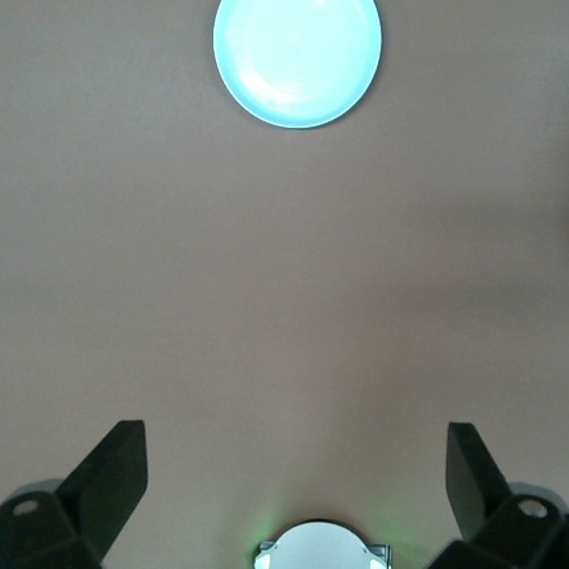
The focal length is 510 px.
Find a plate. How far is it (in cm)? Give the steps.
Location: (295, 32)
Edge pixels: (214, 38), (381, 38)
Apparent size = 381 - 214 = 167 px
Real size ≈ 18.4 cm
Depth = focal length * real size / apparent size = 510 * 18.4 / 167 = 56.2 cm
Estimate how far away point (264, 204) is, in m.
0.62
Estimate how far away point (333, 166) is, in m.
0.61
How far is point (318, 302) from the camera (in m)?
0.64
